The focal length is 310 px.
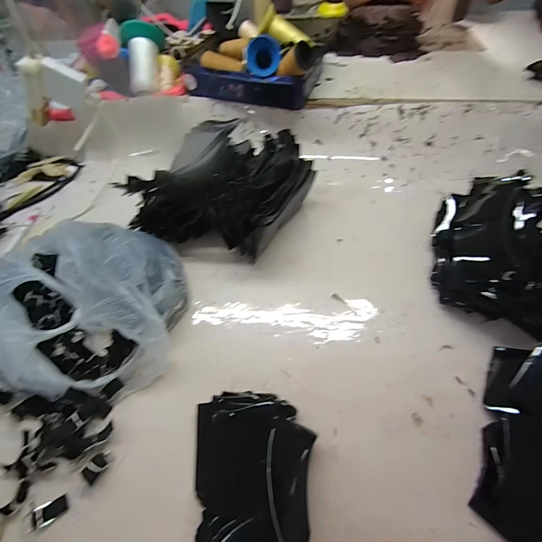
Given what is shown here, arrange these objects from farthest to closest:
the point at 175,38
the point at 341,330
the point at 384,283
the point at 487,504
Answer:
the point at 175,38
the point at 384,283
the point at 341,330
the point at 487,504

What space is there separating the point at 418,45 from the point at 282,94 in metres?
0.441

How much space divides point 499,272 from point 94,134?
0.740m

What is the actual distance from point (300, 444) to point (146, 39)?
785 millimetres

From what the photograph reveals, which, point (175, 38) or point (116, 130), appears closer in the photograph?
point (116, 130)

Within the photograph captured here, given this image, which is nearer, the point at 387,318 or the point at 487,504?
the point at 487,504

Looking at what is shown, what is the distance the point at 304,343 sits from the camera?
0.412 m

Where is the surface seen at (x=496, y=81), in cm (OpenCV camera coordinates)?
(48.5, -40.8, 65.6)

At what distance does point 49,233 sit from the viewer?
44.4cm

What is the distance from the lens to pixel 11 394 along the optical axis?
1.208ft

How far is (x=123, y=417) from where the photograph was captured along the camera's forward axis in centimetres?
35.8

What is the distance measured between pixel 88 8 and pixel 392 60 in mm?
1702

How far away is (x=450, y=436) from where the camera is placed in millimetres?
344

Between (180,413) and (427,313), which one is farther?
(427,313)

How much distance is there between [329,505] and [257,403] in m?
0.123

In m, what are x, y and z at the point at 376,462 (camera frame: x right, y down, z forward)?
(0.115, 0.210, 0.335)

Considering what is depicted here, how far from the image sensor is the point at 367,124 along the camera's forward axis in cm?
62.2

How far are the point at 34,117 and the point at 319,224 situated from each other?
0.581 meters

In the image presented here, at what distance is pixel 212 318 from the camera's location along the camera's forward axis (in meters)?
0.438

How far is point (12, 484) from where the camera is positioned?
0.322m

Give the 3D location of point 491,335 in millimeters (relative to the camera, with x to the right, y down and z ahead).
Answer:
(293, 86, 406)

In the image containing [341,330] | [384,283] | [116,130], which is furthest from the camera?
[116,130]

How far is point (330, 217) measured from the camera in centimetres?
55.3
